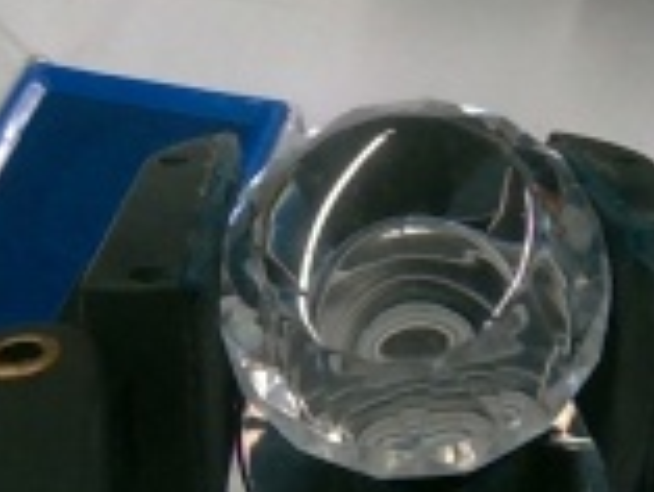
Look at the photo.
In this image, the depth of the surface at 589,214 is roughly 9.6 centimeters.
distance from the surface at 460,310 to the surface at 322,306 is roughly 1.5 centimeters
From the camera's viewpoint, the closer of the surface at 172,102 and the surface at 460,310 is the surface at 460,310.
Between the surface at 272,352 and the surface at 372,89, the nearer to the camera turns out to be the surface at 272,352.
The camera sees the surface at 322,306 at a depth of 9.6 centimeters.
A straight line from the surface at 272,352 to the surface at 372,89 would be 18.5 centimeters long.
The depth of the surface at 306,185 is 9.9 centimeters.
